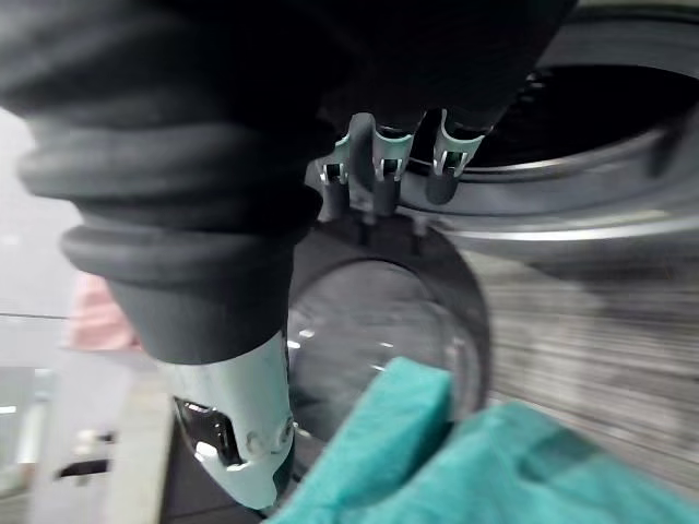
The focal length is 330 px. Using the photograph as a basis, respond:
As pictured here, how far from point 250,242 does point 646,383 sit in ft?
2.415

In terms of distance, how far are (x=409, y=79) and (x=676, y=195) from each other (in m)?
0.326

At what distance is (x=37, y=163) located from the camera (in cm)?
5.0

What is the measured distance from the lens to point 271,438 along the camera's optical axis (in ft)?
0.277

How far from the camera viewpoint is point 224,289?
0.064 metres

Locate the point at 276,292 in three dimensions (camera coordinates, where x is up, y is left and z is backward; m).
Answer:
(-0.004, 0.014, -0.073)

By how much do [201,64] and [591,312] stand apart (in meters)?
0.776

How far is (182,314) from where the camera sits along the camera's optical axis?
0.069 meters

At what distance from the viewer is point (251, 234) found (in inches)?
2.40

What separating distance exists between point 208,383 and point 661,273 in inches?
28.76

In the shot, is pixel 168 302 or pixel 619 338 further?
pixel 619 338

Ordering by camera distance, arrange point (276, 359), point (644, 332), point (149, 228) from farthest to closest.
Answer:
1. point (644, 332)
2. point (276, 359)
3. point (149, 228)

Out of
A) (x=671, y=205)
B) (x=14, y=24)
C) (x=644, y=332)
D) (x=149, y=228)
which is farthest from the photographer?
(x=644, y=332)

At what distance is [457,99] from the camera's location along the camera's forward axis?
0.067 meters

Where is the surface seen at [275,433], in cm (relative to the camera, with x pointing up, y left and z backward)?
(-4.1, 1.7, -8.5)

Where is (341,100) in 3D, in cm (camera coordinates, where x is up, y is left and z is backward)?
(3.5, 0.0, -6.7)

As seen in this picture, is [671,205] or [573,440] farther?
[671,205]

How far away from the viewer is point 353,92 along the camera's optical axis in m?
0.067

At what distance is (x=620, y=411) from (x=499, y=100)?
732mm

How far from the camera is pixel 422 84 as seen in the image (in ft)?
0.218

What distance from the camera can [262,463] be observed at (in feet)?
0.272

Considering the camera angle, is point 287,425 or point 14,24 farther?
point 287,425

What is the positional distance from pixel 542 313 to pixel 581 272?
0.381 ft
